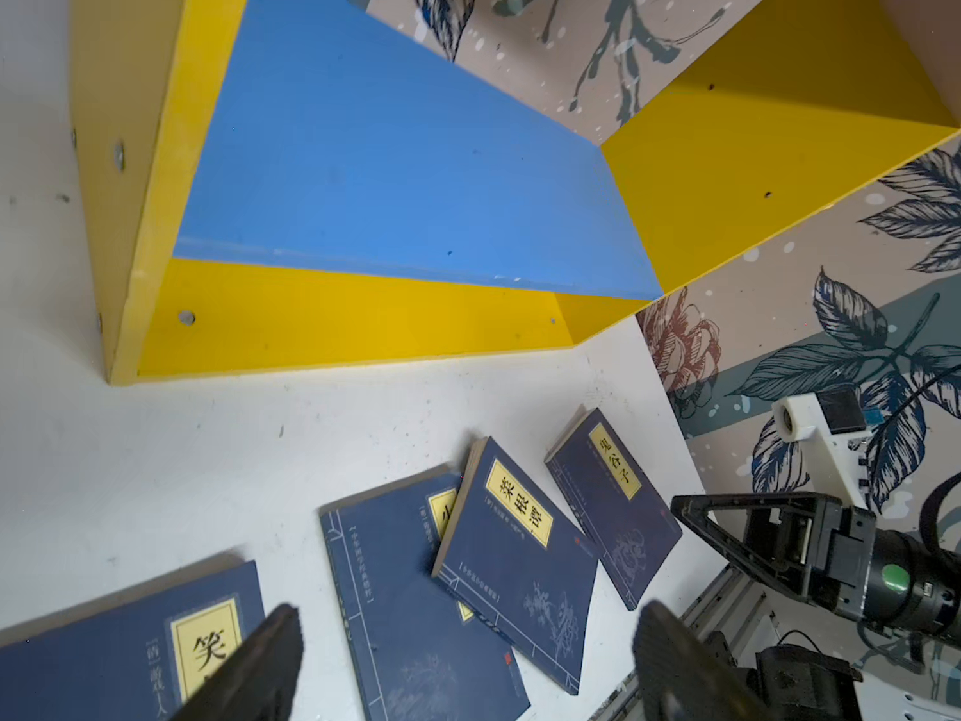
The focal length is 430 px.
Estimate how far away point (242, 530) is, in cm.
27.2
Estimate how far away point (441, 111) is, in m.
0.330
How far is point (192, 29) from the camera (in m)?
0.105
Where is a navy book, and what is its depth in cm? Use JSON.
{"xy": [620, 508], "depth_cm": 52.4}
